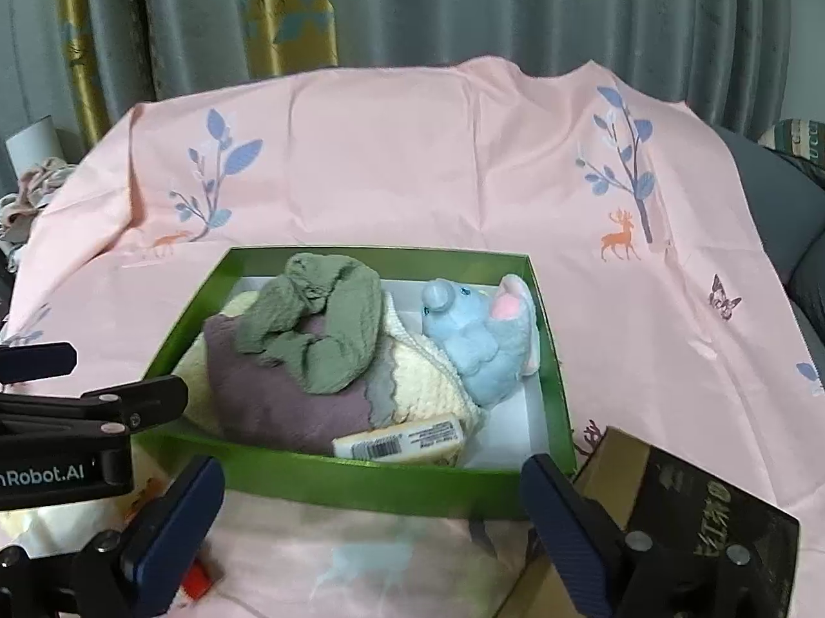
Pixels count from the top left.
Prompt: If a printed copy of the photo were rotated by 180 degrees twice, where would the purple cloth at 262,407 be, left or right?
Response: left

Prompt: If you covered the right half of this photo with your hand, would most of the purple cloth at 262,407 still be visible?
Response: yes

